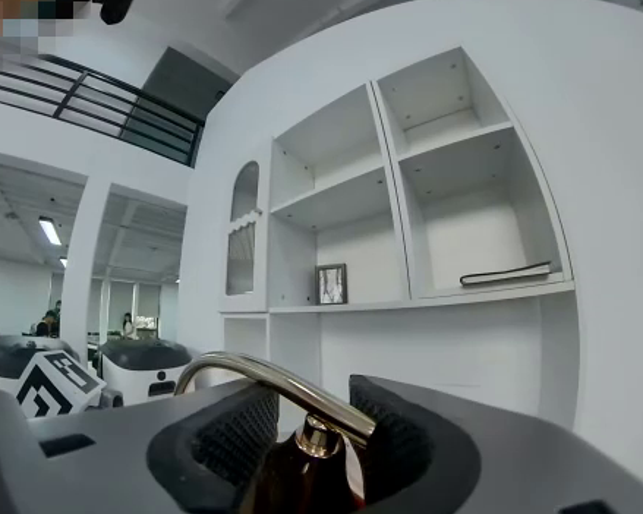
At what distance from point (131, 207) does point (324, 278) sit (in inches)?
101.51

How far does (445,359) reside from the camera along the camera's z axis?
0.533m

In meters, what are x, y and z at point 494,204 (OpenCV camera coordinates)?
(0.478, -0.150, 0.518)

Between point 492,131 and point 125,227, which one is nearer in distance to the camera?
point 492,131

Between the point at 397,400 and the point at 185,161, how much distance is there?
3017 mm

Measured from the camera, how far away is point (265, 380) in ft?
0.301

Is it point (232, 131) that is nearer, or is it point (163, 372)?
point (163, 372)

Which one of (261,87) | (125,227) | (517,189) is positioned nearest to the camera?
(517,189)

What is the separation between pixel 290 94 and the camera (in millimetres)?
1274

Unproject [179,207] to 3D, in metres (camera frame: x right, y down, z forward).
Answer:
(-1.499, -0.540, 2.081)

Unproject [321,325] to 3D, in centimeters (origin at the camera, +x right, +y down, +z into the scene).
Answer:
(0.0, 25.8, 80.4)

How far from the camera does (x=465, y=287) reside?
34.3 centimetres

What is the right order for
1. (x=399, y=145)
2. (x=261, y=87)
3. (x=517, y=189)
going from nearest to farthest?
(x=517, y=189) → (x=399, y=145) → (x=261, y=87)

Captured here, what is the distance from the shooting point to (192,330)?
1.494 metres

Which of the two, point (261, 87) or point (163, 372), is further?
point (261, 87)

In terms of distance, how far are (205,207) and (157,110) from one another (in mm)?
1913

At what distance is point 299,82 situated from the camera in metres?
1.244

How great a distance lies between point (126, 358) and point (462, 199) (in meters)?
1.629

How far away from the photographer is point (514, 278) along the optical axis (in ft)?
0.955

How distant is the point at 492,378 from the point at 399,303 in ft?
1.216

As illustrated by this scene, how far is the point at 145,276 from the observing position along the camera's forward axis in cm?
469.3

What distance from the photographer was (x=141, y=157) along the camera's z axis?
1.722 metres

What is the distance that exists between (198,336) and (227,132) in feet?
5.756
